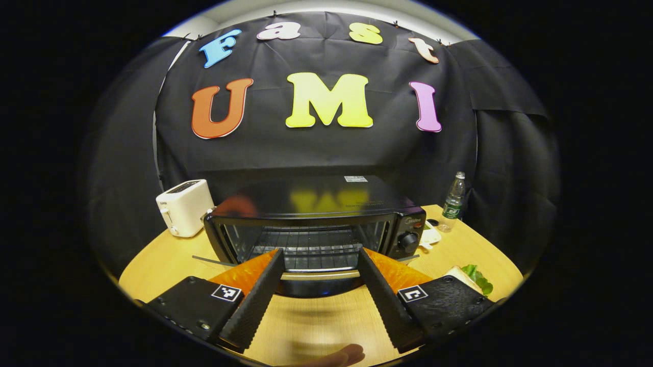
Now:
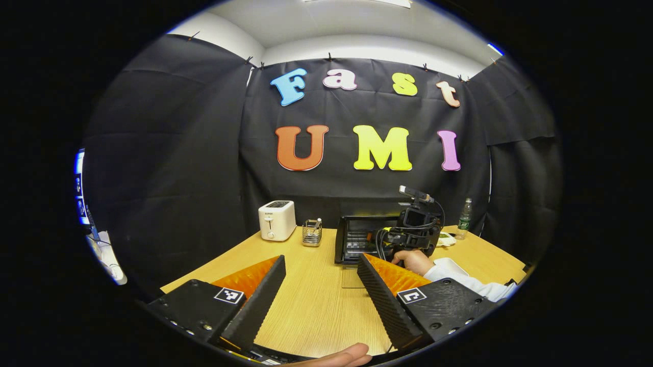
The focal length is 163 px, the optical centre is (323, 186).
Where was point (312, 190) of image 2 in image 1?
[232, 161]
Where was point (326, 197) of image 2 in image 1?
[249, 171]
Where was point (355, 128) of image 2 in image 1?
[290, 77]
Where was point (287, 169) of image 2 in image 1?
[202, 138]
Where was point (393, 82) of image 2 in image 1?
[350, 30]
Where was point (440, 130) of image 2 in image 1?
[413, 82]
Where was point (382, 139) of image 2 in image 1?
[329, 88]
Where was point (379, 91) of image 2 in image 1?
[330, 38]
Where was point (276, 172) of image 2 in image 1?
[191, 144]
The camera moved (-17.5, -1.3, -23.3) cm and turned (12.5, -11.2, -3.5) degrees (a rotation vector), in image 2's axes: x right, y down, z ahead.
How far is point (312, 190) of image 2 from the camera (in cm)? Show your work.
Same point in image 1: (232, 161)
Lens distortion: too large to triangulate
Depth ≈ 84.7 cm
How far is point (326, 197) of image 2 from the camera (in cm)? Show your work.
Same point in image 1: (249, 171)
Lens distortion: too large to triangulate
Depth ≈ 83.6 cm
